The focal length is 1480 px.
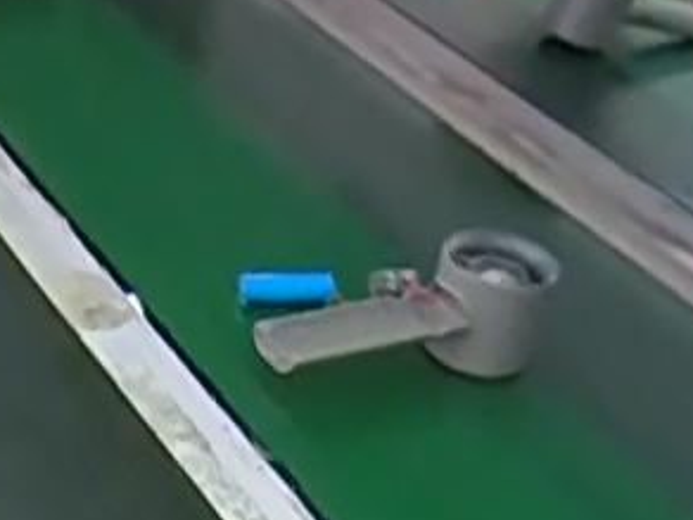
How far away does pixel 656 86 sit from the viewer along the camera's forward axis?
1219mm

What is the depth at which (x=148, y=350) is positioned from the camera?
69.2 cm

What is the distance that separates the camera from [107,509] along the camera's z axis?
57.5cm

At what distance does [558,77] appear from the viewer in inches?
47.32

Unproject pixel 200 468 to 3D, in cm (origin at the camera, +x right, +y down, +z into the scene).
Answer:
(-6.3, 9.0, 63.5)

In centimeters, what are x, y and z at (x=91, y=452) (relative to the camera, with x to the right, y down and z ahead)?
(-10.7, 8.0, 60.9)

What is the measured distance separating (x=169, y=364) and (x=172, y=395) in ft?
0.073

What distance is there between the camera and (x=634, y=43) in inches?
46.46

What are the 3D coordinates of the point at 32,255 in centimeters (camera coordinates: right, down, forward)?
(-16.0, -0.3, 74.3)

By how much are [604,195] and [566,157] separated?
0.112 feet

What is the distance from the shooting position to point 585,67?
1.188 metres

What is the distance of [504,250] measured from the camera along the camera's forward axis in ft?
2.442

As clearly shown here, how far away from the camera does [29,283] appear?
74.2cm

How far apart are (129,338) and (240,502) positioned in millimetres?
119

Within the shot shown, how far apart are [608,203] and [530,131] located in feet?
0.269

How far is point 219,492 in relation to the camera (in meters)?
0.619
